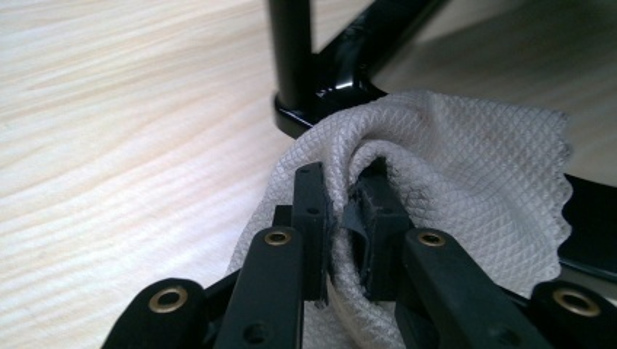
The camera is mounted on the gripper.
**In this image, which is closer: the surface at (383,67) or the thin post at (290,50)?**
the thin post at (290,50)

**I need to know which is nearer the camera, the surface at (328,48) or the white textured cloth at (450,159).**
the white textured cloth at (450,159)

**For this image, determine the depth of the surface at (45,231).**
about 12.8 cm

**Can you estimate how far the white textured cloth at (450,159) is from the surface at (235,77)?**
about 11.9 cm

